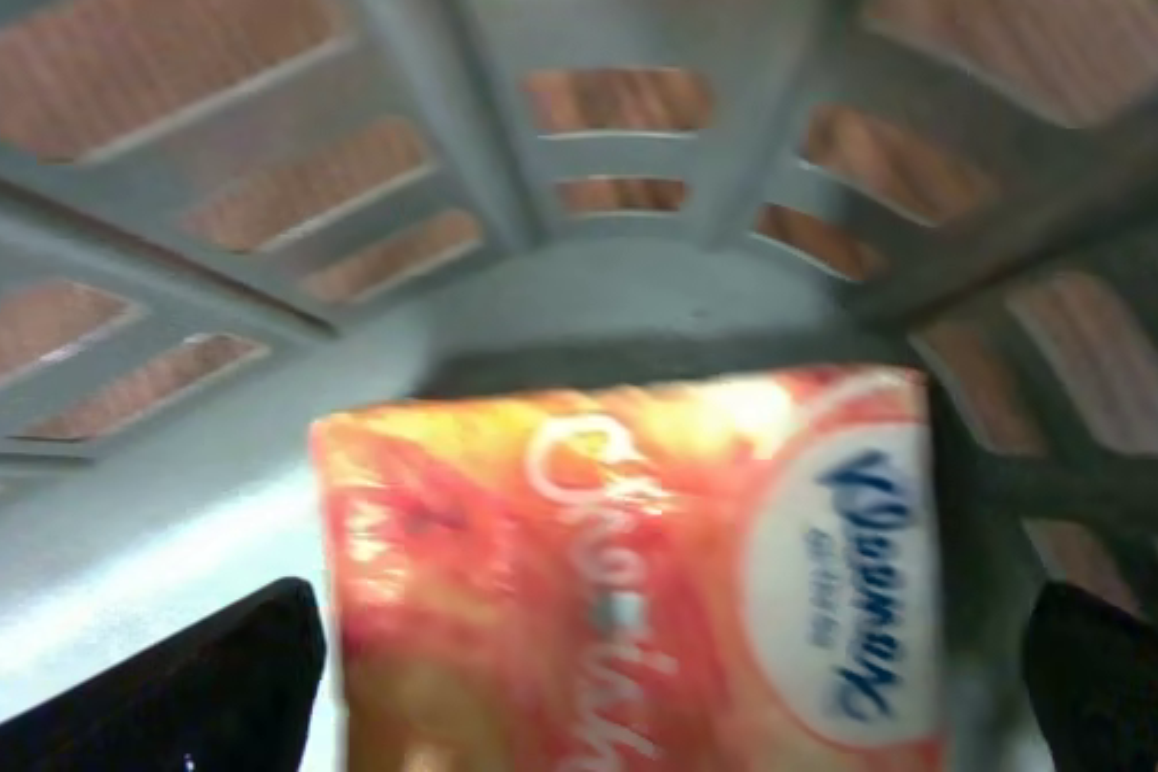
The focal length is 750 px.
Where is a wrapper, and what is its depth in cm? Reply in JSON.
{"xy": [632, 557], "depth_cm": 8.8}
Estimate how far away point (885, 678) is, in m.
0.087
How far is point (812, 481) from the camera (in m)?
0.089
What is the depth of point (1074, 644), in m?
0.085
